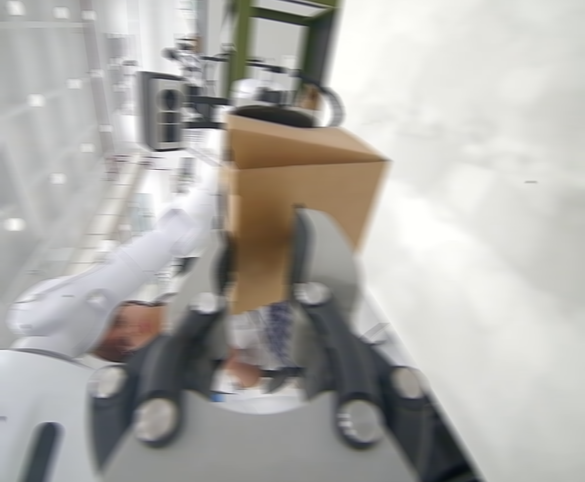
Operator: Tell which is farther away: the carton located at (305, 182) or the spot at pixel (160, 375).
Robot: the carton located at (305, 182)
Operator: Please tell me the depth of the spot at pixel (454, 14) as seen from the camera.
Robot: 0.270 metres
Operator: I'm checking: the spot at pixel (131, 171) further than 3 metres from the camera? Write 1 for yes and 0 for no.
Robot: 1
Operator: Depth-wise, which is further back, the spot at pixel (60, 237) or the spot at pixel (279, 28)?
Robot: the spot at pixel (60, 237)
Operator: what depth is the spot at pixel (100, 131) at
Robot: 5.785 metres
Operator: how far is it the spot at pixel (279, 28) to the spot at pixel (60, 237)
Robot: 5.772 metres
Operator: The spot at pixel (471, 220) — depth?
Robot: 0.284 metres
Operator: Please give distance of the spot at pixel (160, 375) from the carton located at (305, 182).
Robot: 0.094 metres
